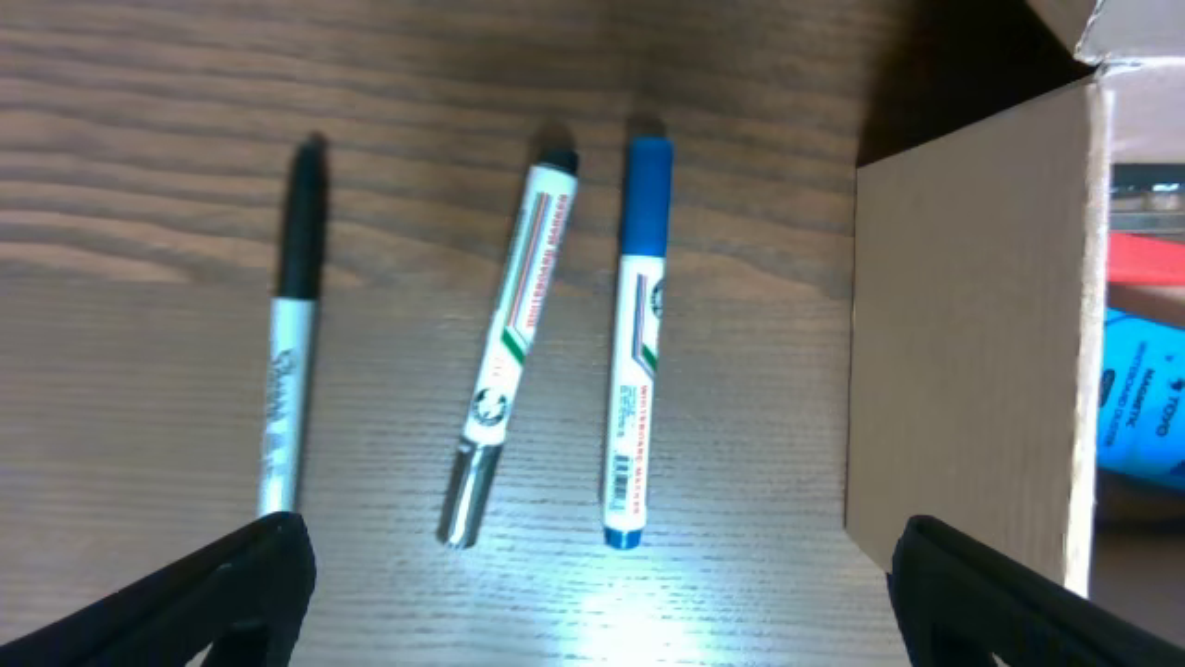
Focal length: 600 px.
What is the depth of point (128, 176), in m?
0.203
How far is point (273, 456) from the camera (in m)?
0.205
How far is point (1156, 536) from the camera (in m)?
0.220
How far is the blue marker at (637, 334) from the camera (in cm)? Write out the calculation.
Real span ~ 13.8 cm
Edges: (622, 547), (651, 137)
Span in the image = sqrt((651 - 622)**2 + (547 - 137)**2) = 411 px
Distance from the camera = focal length * real span / span in the image = 600 * 13.8 / 411 = 20.1 cm
